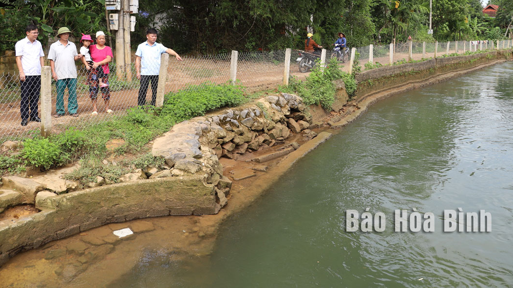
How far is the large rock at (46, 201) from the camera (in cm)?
472.7
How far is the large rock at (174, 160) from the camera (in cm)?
590.6
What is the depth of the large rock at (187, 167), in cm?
582.8
